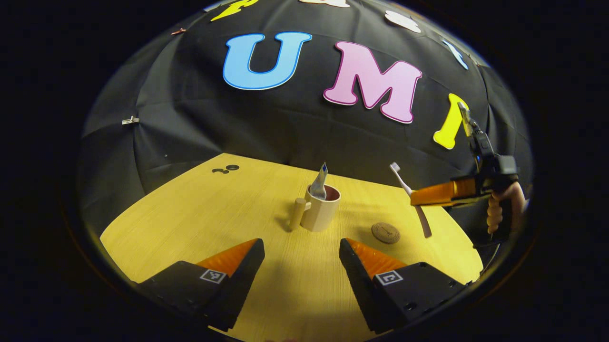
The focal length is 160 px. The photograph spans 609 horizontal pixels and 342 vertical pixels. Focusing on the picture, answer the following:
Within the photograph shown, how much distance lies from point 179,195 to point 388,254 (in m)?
0.56

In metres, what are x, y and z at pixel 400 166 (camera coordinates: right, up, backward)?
(0.398, 0.037, -0.536)

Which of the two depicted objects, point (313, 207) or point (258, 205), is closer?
point (313, 207)

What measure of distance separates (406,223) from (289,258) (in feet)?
1.25

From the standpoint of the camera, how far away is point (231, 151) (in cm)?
60.3

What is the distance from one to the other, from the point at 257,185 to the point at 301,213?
231 millimetres

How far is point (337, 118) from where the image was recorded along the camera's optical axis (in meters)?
0.48

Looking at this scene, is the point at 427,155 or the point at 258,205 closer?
the point at 258,205

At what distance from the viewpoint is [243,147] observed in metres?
0.59

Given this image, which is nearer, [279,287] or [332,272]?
[279,287]

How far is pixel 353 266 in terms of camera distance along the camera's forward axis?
9.6cm

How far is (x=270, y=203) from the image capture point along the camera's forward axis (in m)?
0.38

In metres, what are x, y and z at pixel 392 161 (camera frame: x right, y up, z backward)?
(0.355, 0.062, -0.535)

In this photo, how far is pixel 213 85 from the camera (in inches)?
16.31

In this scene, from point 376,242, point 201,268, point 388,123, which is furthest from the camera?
point 388,123

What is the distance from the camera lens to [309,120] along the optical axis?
497 mm

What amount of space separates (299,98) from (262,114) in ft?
0.49

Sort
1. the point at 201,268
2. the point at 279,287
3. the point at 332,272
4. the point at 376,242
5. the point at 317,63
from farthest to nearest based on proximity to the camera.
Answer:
the point at 317,63 → the point at 376,242 → the point at 332,272 → the point at 279,287 → the point at 201,268

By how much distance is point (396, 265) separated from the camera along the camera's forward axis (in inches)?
3.03

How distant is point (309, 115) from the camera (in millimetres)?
486

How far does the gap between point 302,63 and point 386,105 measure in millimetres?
325

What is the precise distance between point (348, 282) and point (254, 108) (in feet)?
2.05

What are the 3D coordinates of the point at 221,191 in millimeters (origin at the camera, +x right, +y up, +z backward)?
(-228, -53, -380)
